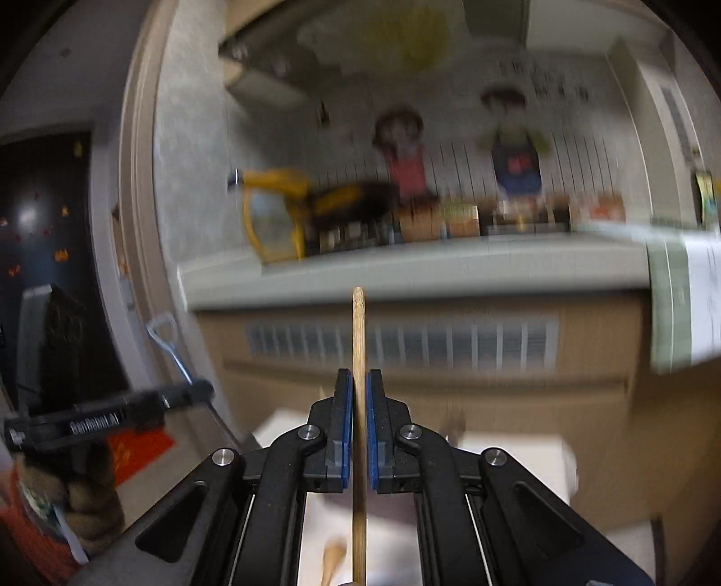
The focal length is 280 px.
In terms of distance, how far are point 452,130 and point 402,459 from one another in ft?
3.207

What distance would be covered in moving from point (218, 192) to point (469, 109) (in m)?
0.855

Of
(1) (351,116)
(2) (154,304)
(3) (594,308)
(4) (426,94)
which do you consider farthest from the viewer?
(1) (351,116)

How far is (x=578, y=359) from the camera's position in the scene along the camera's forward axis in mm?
306

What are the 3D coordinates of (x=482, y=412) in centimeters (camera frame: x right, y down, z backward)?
(20.3, 17.5, -40.0)

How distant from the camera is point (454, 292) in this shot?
370 mm

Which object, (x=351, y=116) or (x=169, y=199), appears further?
(x=351, y=116)

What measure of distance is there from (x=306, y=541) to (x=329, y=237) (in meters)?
0.633

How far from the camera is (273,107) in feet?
2.902

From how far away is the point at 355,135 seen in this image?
2.955ft

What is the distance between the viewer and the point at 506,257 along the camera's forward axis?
30.3cm

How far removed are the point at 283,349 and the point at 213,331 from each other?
0.244 metres

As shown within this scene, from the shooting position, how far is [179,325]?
61.1cm

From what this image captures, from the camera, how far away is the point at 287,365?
0.554 metres

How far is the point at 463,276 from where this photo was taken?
33.4cm

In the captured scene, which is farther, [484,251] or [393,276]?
[393,276]

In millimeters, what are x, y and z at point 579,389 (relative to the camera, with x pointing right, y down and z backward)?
(348, 132, -319)

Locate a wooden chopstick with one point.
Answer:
(358, 342)
